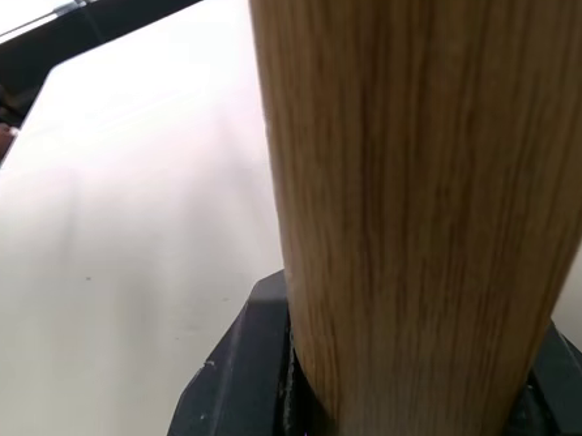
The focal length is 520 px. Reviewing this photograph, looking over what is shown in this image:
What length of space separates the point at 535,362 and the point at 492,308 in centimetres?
1.5

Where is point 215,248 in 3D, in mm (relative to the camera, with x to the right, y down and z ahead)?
(-36, 15, 253)

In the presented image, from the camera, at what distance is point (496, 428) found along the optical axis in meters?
0.06

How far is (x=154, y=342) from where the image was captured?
0.22 metres

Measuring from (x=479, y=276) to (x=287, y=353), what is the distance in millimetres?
27

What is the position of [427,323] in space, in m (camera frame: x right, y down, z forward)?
(0.015, 0.011, 0.054)

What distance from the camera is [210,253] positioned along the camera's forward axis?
251 millimetres

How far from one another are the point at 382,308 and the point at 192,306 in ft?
0.60

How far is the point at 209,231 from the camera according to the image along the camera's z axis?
0.874 ft

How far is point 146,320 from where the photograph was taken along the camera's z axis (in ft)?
0.76

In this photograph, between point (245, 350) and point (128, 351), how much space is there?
6.84 inches

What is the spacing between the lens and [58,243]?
325 mm

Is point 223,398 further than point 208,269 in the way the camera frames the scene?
No

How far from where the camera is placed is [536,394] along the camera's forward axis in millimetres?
59

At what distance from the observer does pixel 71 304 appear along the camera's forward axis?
266 millimetres

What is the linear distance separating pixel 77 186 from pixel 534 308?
37.7 cm

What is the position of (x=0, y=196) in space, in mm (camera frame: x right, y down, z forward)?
(-237, -17, 438)

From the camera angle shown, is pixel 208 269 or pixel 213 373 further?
pixel 208 269

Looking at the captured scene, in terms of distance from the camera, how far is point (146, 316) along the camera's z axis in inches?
9.22
